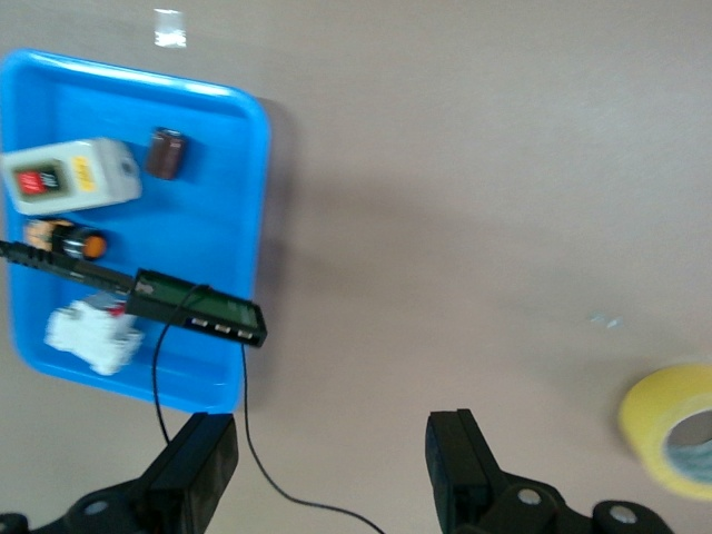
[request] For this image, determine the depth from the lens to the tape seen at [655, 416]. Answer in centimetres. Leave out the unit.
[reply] 37.4
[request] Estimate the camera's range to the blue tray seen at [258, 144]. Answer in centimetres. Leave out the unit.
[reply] 37.1
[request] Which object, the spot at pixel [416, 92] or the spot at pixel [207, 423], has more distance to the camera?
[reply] spot at pixel [416, 92]
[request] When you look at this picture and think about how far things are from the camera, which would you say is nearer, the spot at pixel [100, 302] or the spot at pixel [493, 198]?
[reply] spot at pixel [493, 198]
